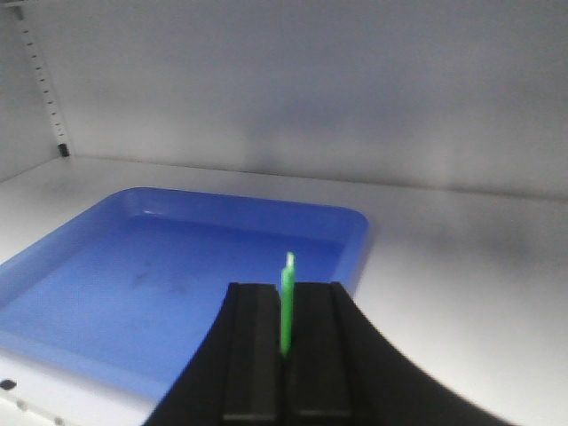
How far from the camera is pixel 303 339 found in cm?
9.7

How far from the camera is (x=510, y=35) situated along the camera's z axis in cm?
45.8

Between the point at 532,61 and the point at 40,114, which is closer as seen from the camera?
the point at 532,61

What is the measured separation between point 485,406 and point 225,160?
49.2 centimetres

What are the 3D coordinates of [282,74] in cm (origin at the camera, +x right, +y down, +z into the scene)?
(-0.2, -16.5, 57.8)

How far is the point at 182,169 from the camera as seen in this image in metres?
0.697

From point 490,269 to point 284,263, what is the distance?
190 mm

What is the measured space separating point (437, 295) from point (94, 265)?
341 mm

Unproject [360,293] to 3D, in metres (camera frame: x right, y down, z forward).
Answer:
(0.067, 0.082, 0.389)

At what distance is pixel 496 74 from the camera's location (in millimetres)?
479

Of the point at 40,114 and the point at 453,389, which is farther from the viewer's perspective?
the point at 40,114

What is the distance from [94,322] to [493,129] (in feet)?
1.510

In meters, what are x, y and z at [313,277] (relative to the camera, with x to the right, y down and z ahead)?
(0.027, 0.072, 0.408)

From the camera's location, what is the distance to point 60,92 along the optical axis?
75.1 centimetres

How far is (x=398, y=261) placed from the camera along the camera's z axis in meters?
0.425

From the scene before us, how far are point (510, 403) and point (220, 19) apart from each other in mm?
524

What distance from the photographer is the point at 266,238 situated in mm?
477

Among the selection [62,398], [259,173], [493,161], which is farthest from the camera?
[259,173]

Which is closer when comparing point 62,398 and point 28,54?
point 62,398

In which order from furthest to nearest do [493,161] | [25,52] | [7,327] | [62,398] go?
[25,52] > [493,161] > [7,327] > [62,398]

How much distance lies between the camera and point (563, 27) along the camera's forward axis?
438 mm

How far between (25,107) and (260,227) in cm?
51.3

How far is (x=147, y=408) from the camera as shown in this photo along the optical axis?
0.985ft
